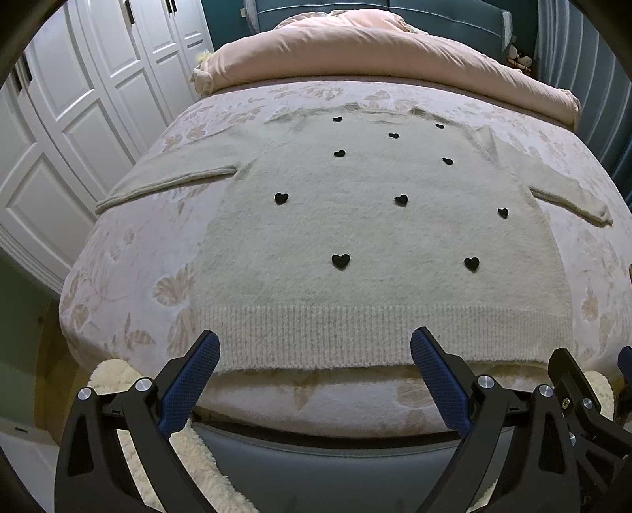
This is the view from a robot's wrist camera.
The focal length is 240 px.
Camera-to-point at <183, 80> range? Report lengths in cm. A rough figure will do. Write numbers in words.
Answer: One hundred fifteen centimetres
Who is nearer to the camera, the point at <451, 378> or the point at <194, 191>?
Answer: The point at <451, 378>
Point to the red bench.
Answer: No red bench in view
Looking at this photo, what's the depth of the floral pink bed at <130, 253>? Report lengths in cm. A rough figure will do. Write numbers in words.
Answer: Thirty centimetres
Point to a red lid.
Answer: Not in this picture
